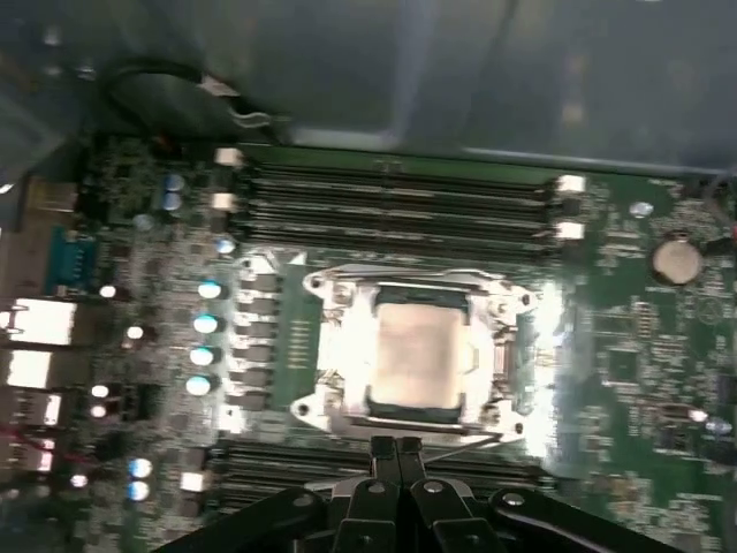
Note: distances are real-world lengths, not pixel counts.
How much distance lies between point x=286, y=432 and point x=372, y=421, point to point? Answer: About 3.8 centimeters.
How much distance lies between point x=589, y=422 and point x=440, y=63, point to point? Answer: About 16.0 centimeters.
How much distance lies between point x=106, y=76 and point x=200, y=424, point to point? Answer: About 14.2 centimeters.
So how far away from us is point x=106, y=76 in this picture? Answer: About 16.1 centimeters.
Where along the depth axis is point x=286, y=432, counting from the camera? Answer: About 19.8 centimeters.
